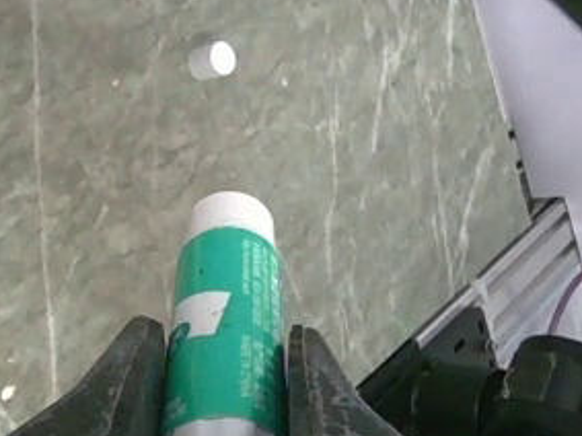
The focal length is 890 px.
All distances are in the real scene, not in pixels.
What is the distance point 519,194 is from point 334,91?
10.28 inches

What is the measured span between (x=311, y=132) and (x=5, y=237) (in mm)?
237

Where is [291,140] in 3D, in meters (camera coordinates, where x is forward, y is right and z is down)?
(0.583, 0.000, -0.050)

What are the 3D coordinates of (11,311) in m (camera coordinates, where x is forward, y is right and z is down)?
(0.428, -0.136, 0.046)

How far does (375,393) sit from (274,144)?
190mm

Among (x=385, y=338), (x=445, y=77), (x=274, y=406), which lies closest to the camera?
(x=274, y=406)

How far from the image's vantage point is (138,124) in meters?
0.492

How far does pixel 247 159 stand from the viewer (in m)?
0.552

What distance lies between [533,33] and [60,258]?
51.6 cm

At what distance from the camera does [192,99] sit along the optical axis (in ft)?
1.715

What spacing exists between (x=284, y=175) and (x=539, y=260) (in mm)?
340

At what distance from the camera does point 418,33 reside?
0.697 metres

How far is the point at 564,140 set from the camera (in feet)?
2.719

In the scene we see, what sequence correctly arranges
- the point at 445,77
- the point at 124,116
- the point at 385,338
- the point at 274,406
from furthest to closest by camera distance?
1. the point at 445,77
2. the point at 385,338
3. the point at 124,116
4. the point at 274,406

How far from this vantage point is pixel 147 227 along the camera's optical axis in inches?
19.34

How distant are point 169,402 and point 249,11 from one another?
0.462m

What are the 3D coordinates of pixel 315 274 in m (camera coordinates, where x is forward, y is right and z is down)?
(0.593, 0.016, 0.038)

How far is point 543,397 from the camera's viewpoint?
1.824 ft

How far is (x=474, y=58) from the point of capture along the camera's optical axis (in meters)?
0.757

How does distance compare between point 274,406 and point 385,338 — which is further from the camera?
point 385,338

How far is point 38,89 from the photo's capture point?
0.447m

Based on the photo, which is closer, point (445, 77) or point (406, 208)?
point (406, 208)
